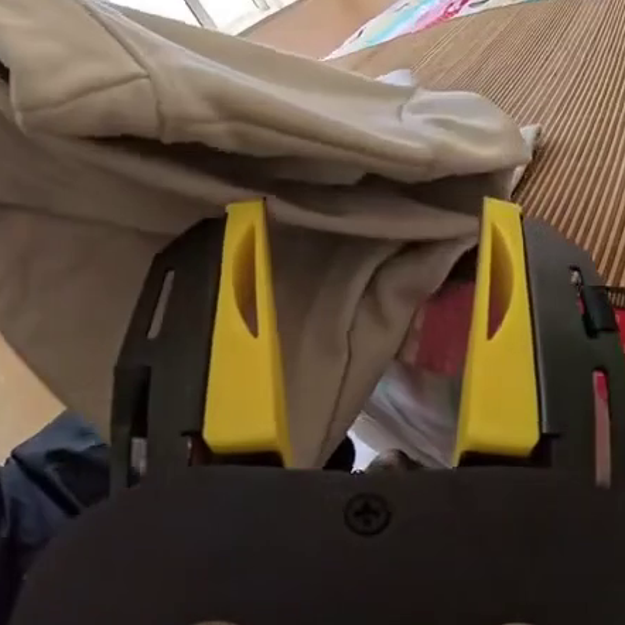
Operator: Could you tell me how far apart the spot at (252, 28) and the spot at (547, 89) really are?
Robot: about 1.766m
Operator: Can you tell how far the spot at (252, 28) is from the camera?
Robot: about 1.616m
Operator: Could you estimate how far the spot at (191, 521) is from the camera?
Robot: about 0.054m
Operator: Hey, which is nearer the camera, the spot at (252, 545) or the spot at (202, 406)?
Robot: the spot at (252, 545)
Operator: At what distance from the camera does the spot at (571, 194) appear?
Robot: about 0.278m
